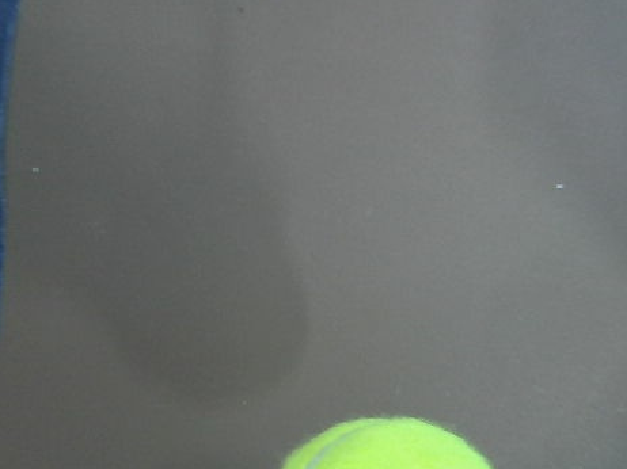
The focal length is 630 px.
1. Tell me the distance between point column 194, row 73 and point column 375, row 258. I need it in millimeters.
99
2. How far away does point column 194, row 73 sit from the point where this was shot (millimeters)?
240
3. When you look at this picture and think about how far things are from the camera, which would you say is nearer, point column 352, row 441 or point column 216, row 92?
point column 352, row 441
